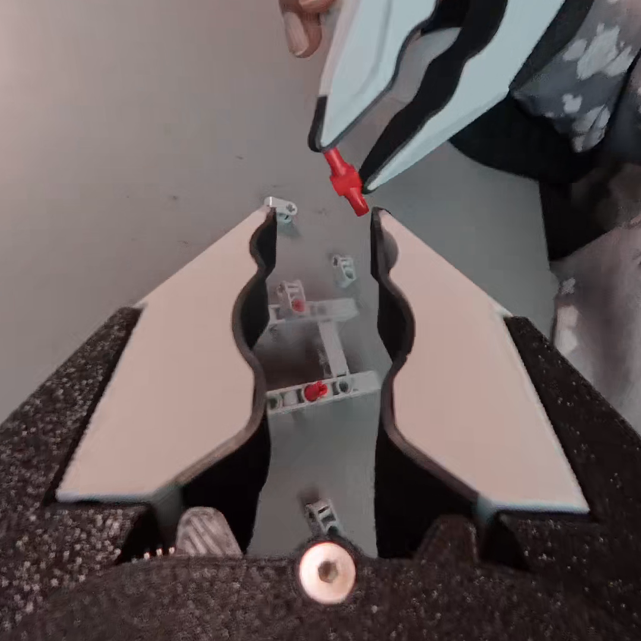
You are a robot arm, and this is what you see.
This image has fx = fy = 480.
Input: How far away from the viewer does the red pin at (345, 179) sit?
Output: 146 mm
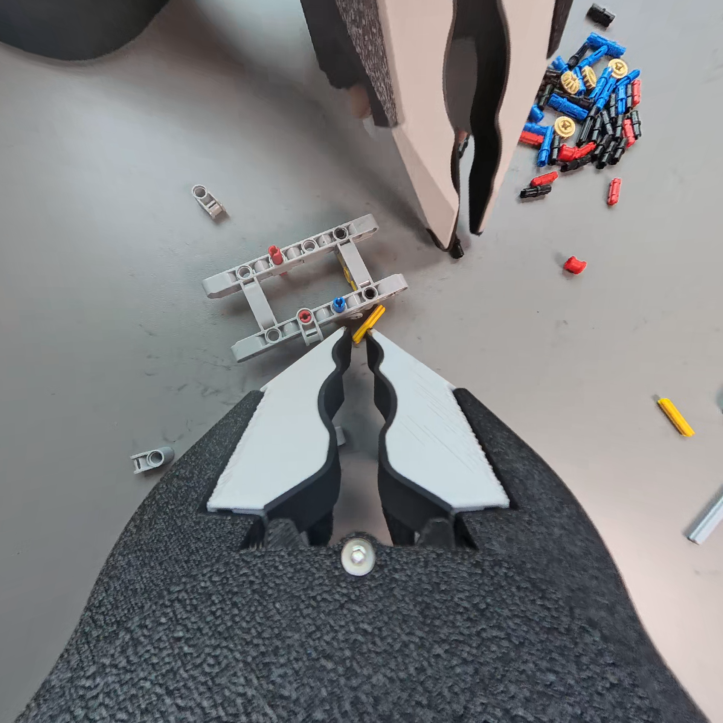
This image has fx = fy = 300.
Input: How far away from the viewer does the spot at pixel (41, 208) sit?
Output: 147 mm
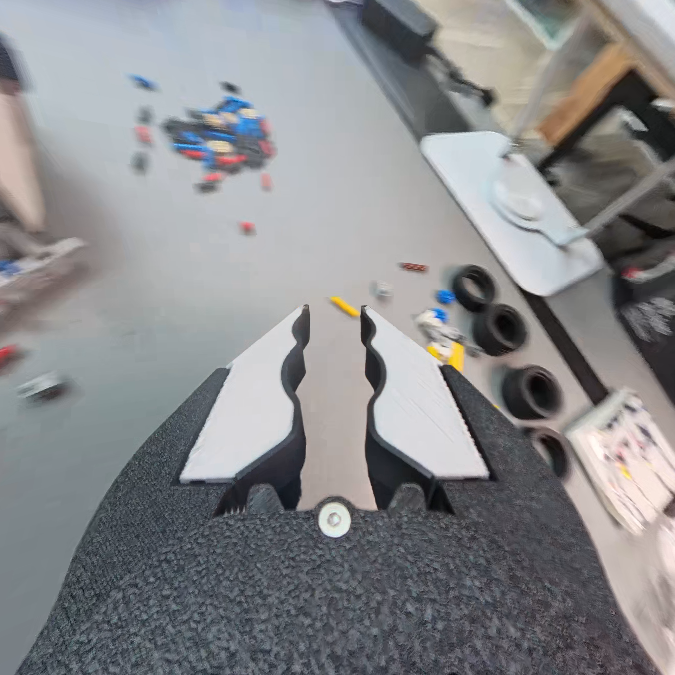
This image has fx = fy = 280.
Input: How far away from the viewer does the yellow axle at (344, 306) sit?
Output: 222 mm
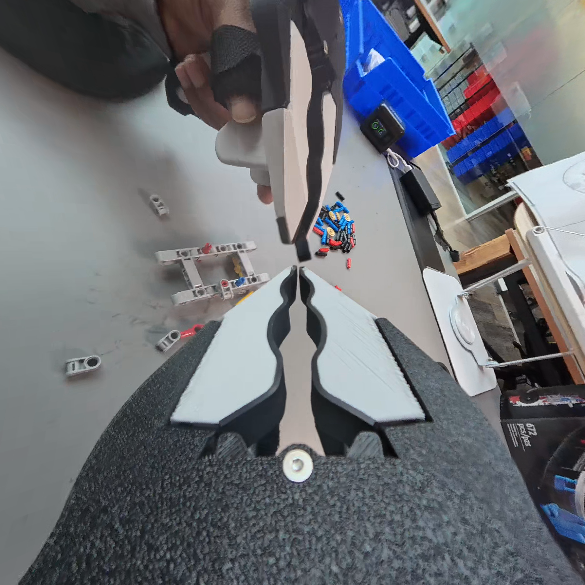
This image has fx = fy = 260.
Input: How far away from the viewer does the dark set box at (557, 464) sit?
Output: 373 mm
